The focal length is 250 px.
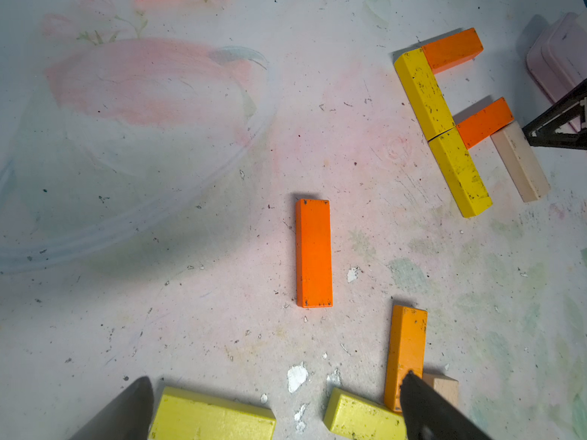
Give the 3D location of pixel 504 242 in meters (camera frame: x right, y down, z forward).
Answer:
(0.241, 0.025, 0.306)

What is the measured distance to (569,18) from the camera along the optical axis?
1.158 feet

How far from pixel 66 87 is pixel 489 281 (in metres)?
0.438

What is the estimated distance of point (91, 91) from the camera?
19.7cm

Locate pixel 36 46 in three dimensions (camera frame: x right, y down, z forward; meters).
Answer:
(-0.200, -0.126, 0.190)

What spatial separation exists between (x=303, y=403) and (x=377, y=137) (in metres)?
0.247

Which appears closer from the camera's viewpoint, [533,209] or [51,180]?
[51,180]

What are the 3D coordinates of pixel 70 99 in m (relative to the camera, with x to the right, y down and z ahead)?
(-0.176, -0.089, 0.192)

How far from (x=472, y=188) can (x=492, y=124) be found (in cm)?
8.1

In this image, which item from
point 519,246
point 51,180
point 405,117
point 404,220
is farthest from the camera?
point 519,246

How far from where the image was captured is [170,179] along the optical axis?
0.205 m

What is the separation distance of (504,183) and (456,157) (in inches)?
3.57

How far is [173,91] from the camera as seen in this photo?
0.712 feet

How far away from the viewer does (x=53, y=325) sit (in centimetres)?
16.6

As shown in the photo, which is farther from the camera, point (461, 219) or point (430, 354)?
point (461, 219)

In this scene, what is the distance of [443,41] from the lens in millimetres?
301

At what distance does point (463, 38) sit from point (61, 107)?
0.405m

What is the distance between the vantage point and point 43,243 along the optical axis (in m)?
0.172

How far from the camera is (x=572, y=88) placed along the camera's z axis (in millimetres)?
343

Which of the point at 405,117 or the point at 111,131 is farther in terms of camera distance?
the point at 405,117

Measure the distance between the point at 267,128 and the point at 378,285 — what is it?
176 millimetres

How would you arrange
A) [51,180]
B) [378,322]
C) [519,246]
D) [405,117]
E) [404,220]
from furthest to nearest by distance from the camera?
[519,246], [405,117], [404,220], [378,322], [51,180]

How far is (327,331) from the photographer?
22.6 centimetres
